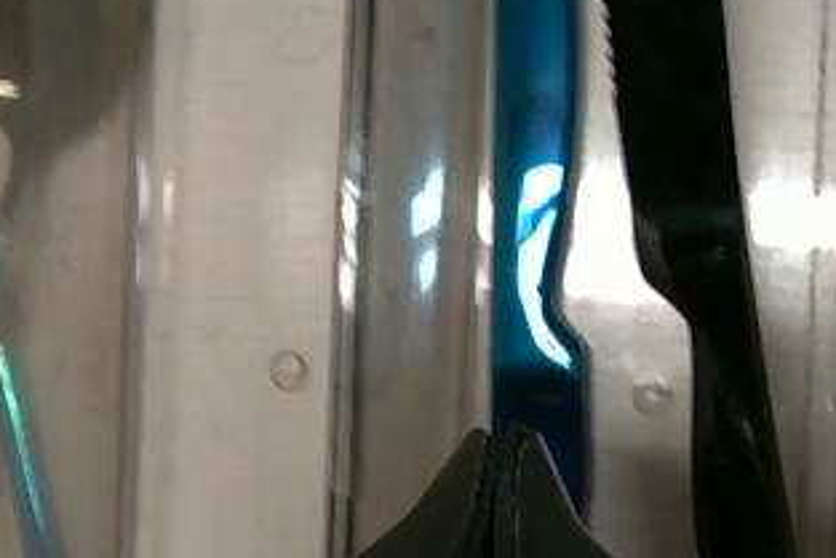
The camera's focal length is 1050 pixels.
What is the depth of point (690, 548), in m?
0.204
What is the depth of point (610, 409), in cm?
20.8
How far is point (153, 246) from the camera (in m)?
0.231
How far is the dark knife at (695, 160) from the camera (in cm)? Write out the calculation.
Actual size ≈ 1.7 cm
Endpoints: (627, 169), (735, 155)
Apparent size = √((735 − 627)² + (169 − 155)²) = 109 px
Depth = focal length × actual size ÷ apparent size = 1050 × 1.7 ÷ 109 = 16.4 cm
